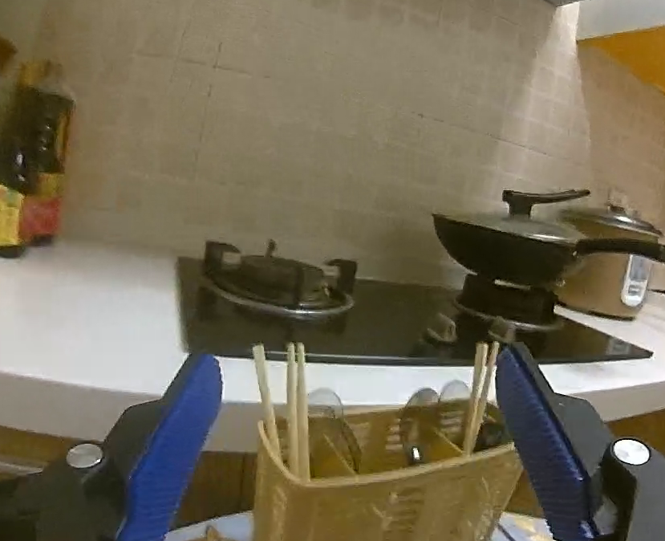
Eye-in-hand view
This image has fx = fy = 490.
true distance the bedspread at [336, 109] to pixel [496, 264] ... bedspread not found
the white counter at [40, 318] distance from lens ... 42.6 cm
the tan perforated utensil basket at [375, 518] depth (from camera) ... 25.8 cm
